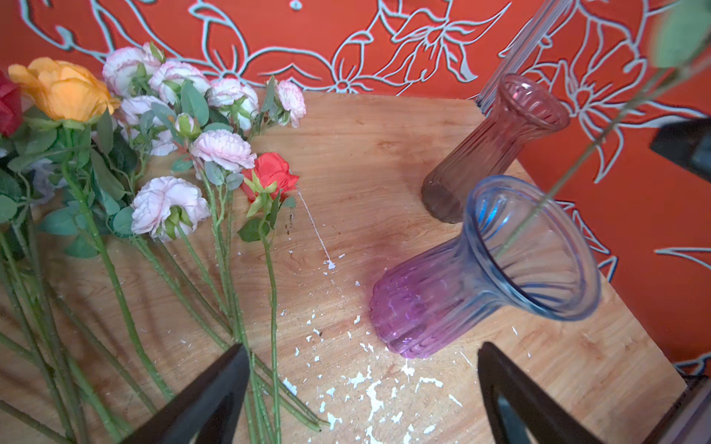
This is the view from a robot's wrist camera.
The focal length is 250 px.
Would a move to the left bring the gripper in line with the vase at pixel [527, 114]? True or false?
false
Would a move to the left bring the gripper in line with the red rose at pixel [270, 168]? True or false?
true
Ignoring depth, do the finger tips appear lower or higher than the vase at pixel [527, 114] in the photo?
lower
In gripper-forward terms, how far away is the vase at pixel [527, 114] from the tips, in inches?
about 9.7 in
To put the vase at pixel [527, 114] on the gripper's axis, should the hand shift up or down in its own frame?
up
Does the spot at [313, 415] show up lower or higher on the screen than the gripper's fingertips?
lower
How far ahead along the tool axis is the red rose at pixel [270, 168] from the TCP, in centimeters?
about 26.8 cm
